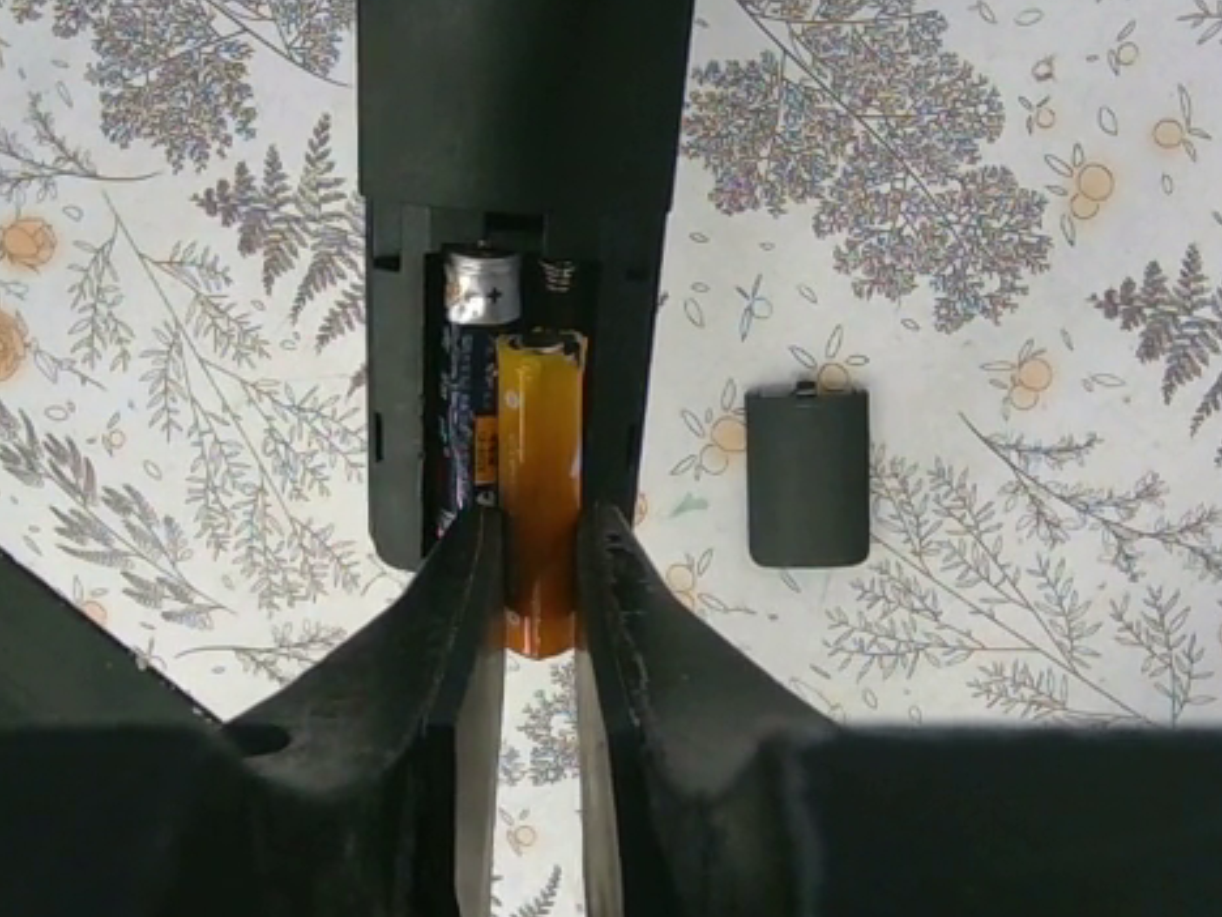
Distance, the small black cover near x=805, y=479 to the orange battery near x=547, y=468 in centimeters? 23.7
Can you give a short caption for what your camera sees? Gripper handling a battery at an open compartment
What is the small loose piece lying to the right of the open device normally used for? Covering the battery compartment
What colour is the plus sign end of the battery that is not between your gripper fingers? The end marked with the plus sign is silver.
